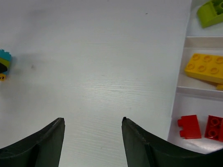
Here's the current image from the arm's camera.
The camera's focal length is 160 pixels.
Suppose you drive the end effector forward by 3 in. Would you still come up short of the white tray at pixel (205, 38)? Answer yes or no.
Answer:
Yes.
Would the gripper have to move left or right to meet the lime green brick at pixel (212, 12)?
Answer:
Right.
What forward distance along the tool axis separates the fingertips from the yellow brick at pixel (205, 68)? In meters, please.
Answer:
0.099 m.
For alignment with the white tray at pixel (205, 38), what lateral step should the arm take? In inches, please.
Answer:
Right: 6.5 in.
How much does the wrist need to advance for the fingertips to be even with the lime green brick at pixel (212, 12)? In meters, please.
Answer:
0.179 m.
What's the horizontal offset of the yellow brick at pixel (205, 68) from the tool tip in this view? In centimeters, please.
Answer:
Right: 15.8 cm.
